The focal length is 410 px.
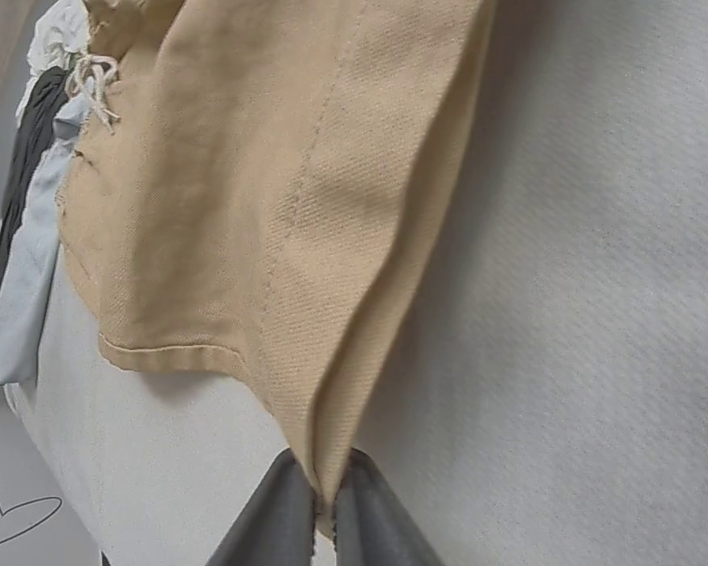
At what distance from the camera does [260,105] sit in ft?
0.383

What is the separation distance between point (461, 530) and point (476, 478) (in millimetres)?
14

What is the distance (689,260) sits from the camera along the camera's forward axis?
2.64 inches

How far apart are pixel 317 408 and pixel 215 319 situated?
0.253 feet

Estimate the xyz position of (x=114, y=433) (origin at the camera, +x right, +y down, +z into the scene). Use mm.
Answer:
(-145, 97, 228)

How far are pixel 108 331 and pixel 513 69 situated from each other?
6.82 inches

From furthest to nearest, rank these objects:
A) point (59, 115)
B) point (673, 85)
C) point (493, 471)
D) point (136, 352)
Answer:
point (59, 115) > point (136, 352) > point (493, 471) > point (673, 85)

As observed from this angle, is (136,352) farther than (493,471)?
Yes

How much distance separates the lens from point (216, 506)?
15.4 centimetres

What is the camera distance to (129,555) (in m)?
0.210

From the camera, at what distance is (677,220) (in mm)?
68

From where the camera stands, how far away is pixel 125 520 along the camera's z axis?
8.41 inches

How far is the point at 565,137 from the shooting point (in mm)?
82

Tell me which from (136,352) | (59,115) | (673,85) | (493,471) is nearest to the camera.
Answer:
(673,85)

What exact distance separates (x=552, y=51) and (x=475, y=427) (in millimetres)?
89

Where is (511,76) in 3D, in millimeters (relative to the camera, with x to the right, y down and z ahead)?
(39, -49, 91)

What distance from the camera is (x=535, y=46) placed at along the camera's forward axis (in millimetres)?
86

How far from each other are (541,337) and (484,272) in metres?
0.019

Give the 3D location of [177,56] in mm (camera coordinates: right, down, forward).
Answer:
(-59, -76, 120)

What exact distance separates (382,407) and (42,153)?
1.714 feet

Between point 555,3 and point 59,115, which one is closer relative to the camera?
point 555,3

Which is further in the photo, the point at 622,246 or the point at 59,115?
the point at 59,115

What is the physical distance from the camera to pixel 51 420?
335 millimetres
